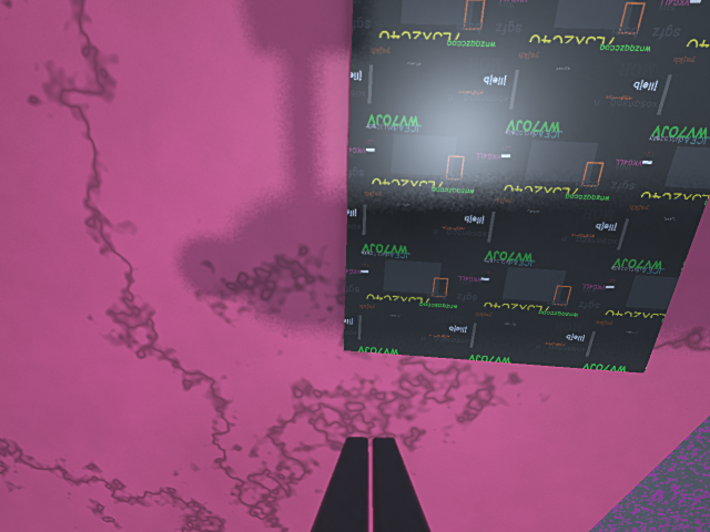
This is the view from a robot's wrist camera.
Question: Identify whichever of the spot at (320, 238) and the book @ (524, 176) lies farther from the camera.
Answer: The spot at (320, 238)

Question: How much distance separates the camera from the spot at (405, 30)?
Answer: Around 16.9 cm

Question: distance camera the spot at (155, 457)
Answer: Around 29.0 cm

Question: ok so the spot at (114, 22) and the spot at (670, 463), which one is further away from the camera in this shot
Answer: The spot at (670, 463)

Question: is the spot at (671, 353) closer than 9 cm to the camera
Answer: No

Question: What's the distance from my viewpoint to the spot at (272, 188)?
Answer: Around 21.0 cm

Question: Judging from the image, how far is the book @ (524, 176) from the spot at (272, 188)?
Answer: Around 11.7 cm

